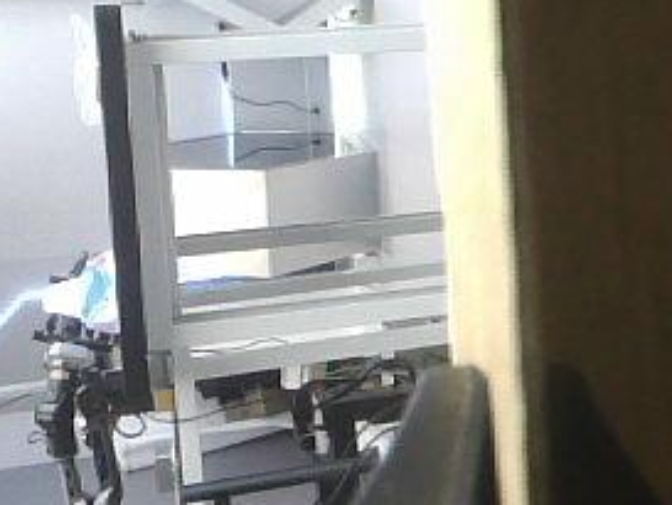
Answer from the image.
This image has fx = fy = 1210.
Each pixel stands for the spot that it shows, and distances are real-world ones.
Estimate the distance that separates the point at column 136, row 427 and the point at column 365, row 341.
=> 0.68 m
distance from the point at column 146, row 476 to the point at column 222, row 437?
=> 0.24 m
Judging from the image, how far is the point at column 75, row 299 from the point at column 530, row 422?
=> 3.02 m
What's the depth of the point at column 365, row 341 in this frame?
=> 3.17 m
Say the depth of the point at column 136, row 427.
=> 3.40 m
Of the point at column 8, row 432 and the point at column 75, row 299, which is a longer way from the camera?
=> the point at column 8, row 432
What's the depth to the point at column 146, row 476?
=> 3.58 m
